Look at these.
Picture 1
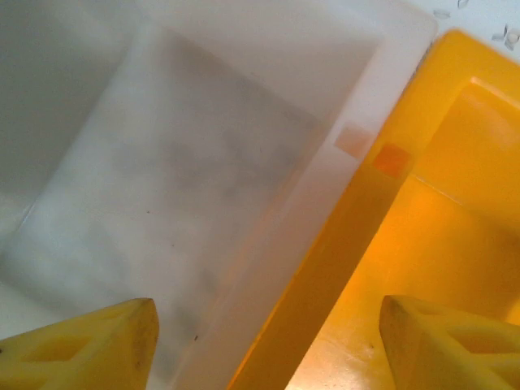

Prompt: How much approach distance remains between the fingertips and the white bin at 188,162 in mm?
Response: ~74mm

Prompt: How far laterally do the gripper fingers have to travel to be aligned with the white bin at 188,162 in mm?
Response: 38mm left

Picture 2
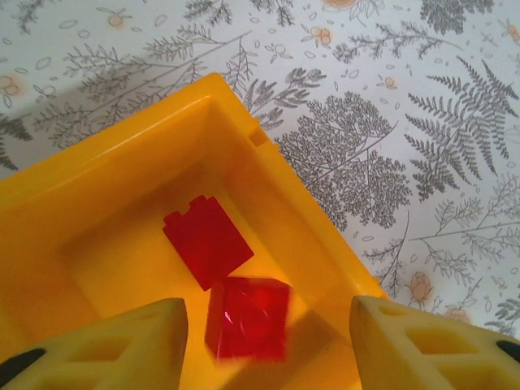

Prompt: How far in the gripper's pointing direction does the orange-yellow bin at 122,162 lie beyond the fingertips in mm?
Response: ~54mm

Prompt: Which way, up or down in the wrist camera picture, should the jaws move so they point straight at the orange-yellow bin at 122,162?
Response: up

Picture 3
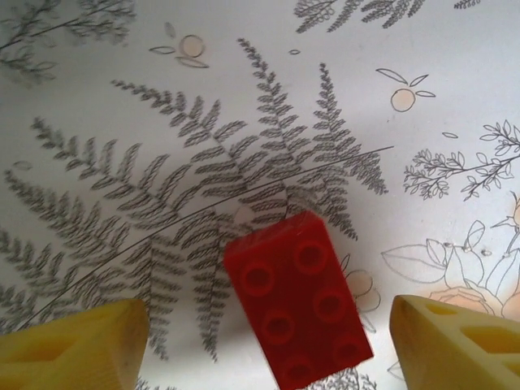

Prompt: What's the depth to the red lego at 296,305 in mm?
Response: ~92mm

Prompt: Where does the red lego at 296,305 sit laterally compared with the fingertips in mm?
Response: 8mm right

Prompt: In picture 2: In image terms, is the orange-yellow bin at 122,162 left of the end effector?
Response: yes

